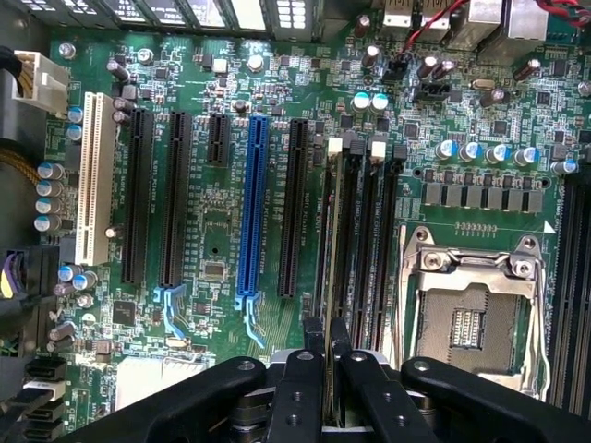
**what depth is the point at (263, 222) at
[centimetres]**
19.0 cm

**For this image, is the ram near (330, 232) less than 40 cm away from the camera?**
yes

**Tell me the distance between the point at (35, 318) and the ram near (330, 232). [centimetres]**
15.3 cm

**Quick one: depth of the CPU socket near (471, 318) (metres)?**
0.187 m

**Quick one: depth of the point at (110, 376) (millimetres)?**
195 mm

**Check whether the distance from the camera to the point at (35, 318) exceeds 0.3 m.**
no

